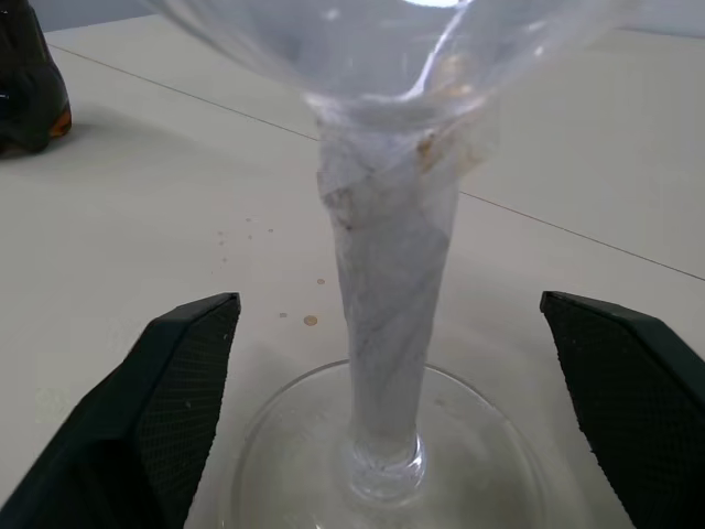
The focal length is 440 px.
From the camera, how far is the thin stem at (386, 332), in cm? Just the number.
6.6
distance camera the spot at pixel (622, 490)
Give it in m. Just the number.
0.072
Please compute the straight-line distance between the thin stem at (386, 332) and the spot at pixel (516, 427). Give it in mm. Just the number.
71
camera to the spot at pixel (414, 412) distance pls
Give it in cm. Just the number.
8.2
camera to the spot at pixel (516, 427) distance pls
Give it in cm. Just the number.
11.5
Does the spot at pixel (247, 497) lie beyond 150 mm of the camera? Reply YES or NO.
NO
